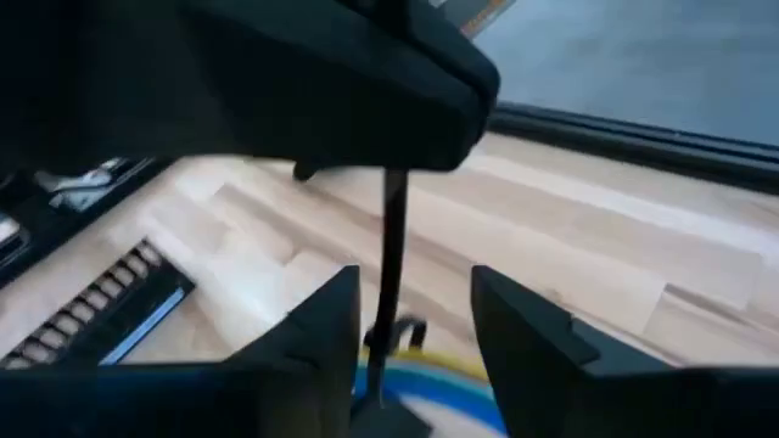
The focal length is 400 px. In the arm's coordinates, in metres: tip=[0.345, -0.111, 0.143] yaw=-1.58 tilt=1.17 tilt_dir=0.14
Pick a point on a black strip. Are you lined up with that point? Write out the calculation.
Black strip: pixel (721, 159)
Spot straight below the gripper: below the image
Error right in the image ≈ 0.186 m
Error up in the image ≈ 0.160 m
Image right, in the arm's axes = (cos(yaw), sin(yaw)) = (cos(-1.58), sin(-1.58)) = (-0.009, -1.000)
Image up, in the arm's axes = (-sin(yaw), cos(yaw)) = (1.000, -0.009)
Move = error right × image right + error up × image up = 0.186 × (-0.009, -1.000) + 0.160 × (1.000, -0.009) = (0.158, -0.187) m
New position = tip + move = (0.345, -0.111) + (0.158, -0.187) = (0.503, -0.298) m
Length of the move = √(0.158² + (-0.187)²) = 0.245 m
Lined up (within 0.02 m)? 0.245 ≥ 0.02, so no
